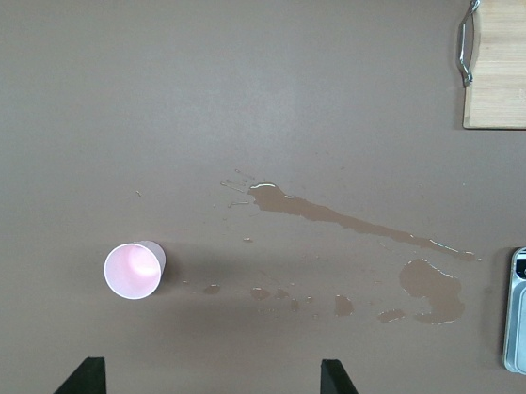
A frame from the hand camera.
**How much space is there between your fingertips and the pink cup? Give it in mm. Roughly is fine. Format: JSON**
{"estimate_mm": 417}

